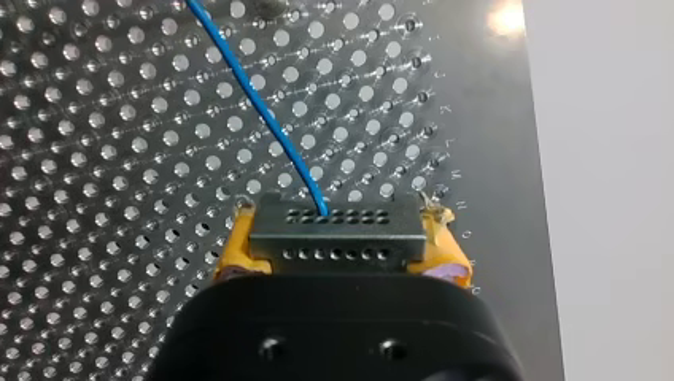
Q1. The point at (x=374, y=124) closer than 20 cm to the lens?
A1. Nope

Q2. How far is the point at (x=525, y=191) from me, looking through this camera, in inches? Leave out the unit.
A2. 12.5

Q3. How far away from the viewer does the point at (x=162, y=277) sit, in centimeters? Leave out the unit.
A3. 31.9

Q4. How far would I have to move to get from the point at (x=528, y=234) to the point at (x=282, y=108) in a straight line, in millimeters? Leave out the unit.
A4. 185

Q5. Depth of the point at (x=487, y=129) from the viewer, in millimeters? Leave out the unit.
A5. 307

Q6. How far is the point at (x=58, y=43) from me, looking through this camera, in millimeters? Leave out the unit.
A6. 276

